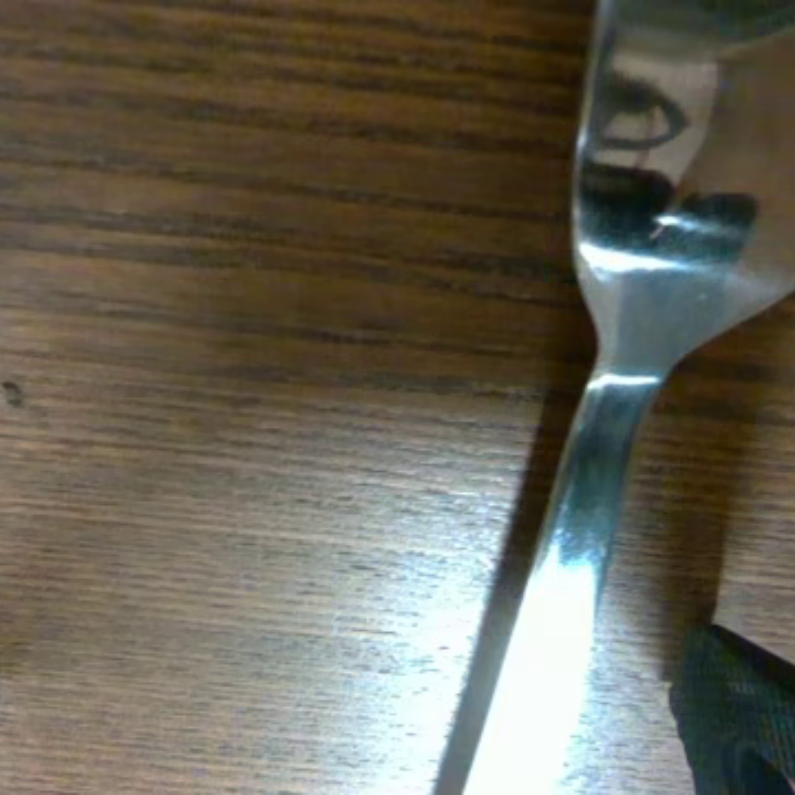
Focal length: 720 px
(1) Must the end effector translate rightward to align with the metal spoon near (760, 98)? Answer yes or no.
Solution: yes
